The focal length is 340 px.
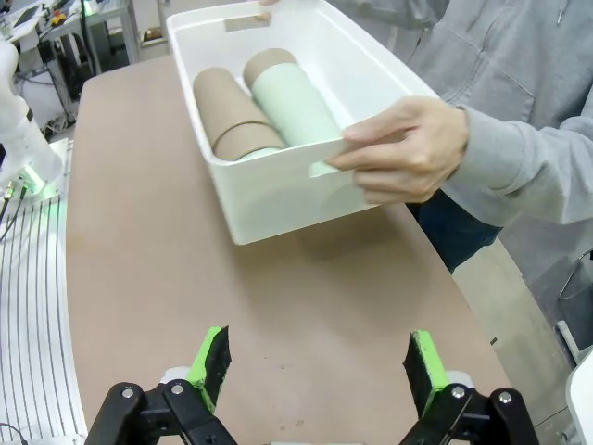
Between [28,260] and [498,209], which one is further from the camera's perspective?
[28,260]

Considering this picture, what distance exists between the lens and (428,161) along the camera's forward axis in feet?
0.841

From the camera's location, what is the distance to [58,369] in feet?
1.626

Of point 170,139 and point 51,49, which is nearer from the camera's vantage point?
point 170,139

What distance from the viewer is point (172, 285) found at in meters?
0.472

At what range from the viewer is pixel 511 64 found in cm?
36.4

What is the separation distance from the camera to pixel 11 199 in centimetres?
64.7

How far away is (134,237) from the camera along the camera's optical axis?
1.678ft

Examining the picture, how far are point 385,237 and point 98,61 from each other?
2.614 meters

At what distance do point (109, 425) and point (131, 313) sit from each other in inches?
16.76

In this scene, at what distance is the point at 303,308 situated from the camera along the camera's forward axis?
46.6 centimetres

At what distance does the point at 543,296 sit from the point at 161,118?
6.479ft

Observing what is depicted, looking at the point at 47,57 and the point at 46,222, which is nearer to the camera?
the point at 46,222

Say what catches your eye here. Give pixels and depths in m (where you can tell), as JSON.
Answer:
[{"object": "cups", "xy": [258, 113]}, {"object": "basket", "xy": [279, 198], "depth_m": 0.324}]

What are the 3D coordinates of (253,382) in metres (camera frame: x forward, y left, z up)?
(0.404, 0.057, -0.194)

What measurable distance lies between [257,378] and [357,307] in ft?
0.576

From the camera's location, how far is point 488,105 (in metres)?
0.425

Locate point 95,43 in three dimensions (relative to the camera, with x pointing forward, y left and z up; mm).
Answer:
(2008, 1609, 1534)
